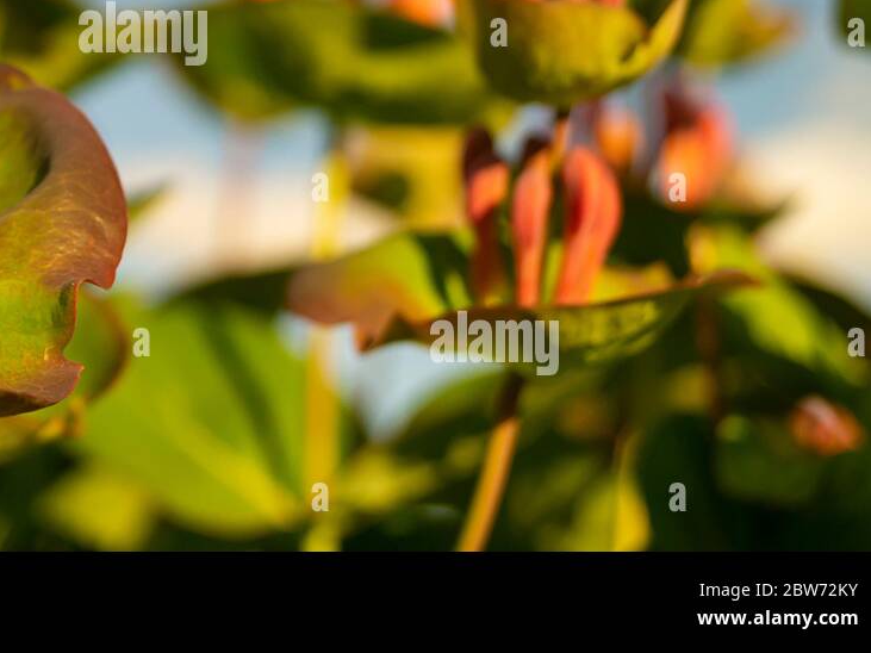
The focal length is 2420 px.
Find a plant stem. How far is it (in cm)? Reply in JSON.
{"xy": [319, 365], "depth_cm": 44.5}
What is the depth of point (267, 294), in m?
0.492
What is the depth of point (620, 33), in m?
0.316
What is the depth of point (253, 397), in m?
0.465
